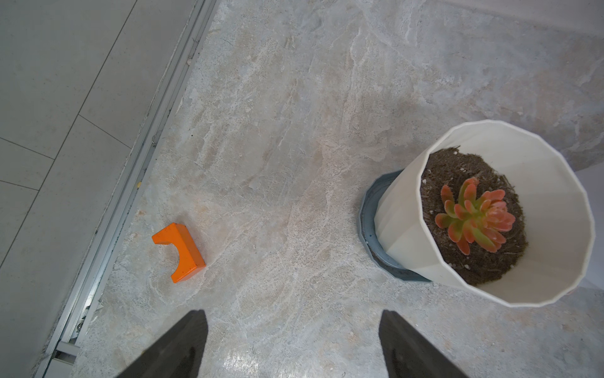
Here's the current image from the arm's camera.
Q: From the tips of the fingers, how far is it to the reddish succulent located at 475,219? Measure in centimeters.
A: roughly 18.9 centimeters
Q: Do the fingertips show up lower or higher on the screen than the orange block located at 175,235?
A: lower
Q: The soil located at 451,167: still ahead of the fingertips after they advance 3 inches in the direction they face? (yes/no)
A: yes
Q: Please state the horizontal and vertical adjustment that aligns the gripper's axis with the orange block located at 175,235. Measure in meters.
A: left: 0.142 meters, down: 0.063 meters
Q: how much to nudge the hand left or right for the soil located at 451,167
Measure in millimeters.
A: right: 162 millimeters
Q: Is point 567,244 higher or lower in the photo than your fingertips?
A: higher
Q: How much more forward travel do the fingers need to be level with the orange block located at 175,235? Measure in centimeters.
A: roughly 14.5 centimeters
